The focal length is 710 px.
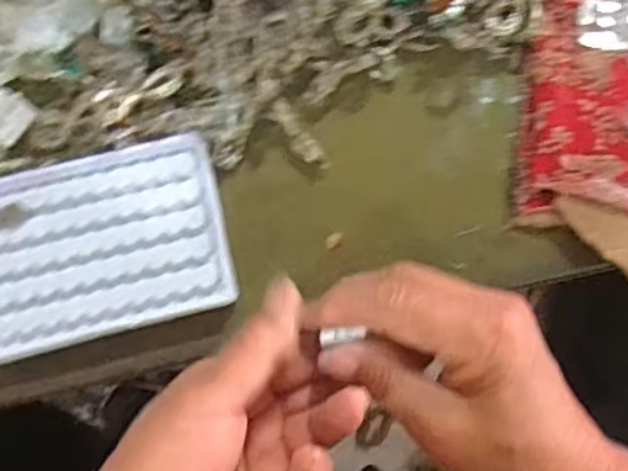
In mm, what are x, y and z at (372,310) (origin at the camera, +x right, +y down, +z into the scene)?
(23, 29, 278)

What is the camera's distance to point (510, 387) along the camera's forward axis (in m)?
0.264

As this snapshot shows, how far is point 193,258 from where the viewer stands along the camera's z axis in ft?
1.223

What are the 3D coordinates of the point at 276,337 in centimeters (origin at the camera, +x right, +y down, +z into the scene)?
(-1.4, 4.0, 27.9)

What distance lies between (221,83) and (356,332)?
0.570 feet

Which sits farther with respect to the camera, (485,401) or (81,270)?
(81,270)

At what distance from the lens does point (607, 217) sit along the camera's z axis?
13.73 inches

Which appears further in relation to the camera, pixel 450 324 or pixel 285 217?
pixel 285 217

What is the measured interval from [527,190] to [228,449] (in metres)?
0.203

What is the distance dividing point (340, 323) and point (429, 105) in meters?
0.160

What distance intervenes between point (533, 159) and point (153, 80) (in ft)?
0.677

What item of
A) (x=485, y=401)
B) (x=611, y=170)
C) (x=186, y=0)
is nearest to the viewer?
(x=485, y=401)

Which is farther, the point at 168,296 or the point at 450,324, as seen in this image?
the point at 168,296

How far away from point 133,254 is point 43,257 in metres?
0.047

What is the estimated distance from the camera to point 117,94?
37.7cm

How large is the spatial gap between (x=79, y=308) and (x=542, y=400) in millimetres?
232

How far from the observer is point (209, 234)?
0.377 meters

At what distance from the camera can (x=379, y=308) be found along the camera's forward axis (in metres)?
0.277

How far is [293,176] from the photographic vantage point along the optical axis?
0.392 m

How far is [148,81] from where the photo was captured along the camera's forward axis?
386 millimetres

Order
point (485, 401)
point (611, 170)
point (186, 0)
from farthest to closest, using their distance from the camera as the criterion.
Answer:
point (186, 0), point (611, 170), point (485, 401)

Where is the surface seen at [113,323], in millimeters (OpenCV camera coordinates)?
(-101, 45, 371)

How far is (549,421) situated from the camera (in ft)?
0.885
